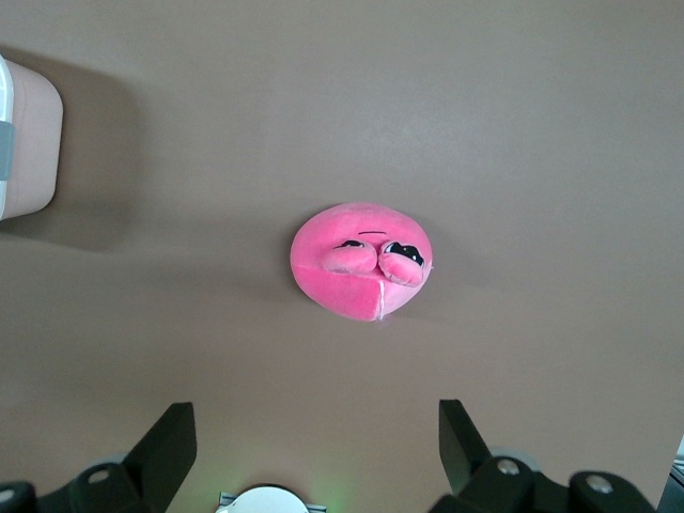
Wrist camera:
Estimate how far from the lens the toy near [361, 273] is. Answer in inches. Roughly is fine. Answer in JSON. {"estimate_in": 18}
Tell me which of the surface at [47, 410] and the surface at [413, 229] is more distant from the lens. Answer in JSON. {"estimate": "surface at [47, 410]"}
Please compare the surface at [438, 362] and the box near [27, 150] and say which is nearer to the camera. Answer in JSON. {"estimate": "box near [27, 150]"}
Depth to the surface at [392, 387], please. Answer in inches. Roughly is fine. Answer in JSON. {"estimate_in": 27}
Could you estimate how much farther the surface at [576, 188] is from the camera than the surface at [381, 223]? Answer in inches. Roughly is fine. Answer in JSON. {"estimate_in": 4}
